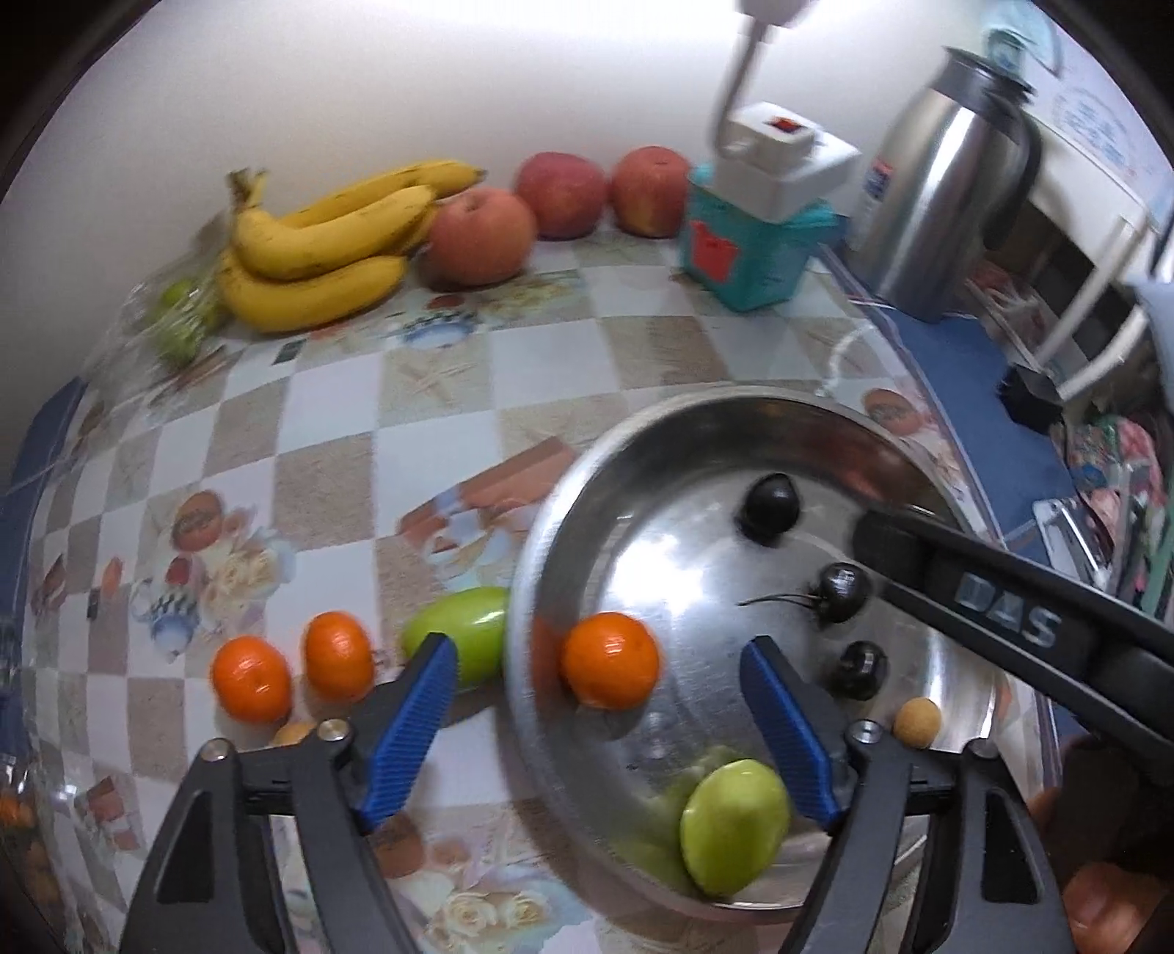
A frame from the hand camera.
If you traced a finger across the picture starting from its left side, would it hit the tangerine at pixel (610, 670) after the small tan fruit at pixel (916, 721)?
(1) yes
(2) no
(2) no
If you nudge a selection box from the tangerine at pixel (610, 670) to the small tan fruit at pixel (916, 721) on this image using arrow keys, do you press right or left?
(1) right
(2) left
(1) right
